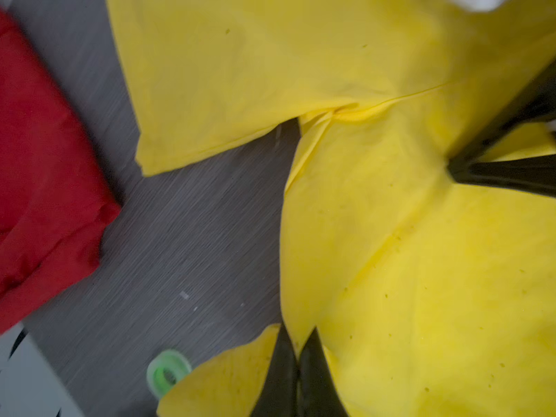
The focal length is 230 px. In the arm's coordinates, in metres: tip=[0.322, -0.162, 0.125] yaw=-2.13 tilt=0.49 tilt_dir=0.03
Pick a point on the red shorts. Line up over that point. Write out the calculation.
Red shorts: at (18, 180)
Going straight down, the gripper lands at: (328, 254)
Error right in the picture: about -0.314 m
Error up in the picture: about 0.061 m
Picture right, in the arm's axes = (cos(yaw), sin(yaw)) = (cos(-2.13), sin(-2.13)) = (-0.531, -0.848)
Picture up, in the arm's axes = (-sin(yaw), cos(yaw)) = (0.848, -0.531)
Move = error right * picture right + error up * picture up = -0.314 * (-0.531, -0.848) + 0.061 * (0.848, -0.531) = (0.218, 0.234) m
Goal = tip + move = (0.322, -0.162) + (0.218, 0.234) = (0.540, 0.072) m
Length of the move = sqrt(0.218^2 + 0.234^2) = 0.320 m
Lined up to begin with (within 0.02 m)? 0.320 >= 0.02, so no
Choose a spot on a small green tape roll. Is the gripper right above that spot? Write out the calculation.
Small green tape roll: at (168, 373)
Going straight down, the gripper lands at: (328, 254)
Error right in the picture: about -0.174 m
Error up in the picture: about -0.138 m
Picture right, in the arm's axes = (cos(yaw), sin(yaw)) = (cos(-2.13), sin(-2.13)) = (-0.531, -0.848)
Picture up, in the arm's axes = (-sin(yaw), cos(yaw)) = (0.848, -0.531)
Move = error right * picture right + error up * picture up = -0.174 * (-0.531, -0.848) + (-0.138) * (0.848, -0.531) = (-0.025, 0.221) m
Goal = tip + move = (0.322, -0.162) + (-0.025, 0.221) = (0.297, 0.059) m
Length of the move = sqrt((-0.025)^2 + 0.221^2) = 0.222 m
Lined up (within 0.02 m)? 0.222 >= 0.02, so no
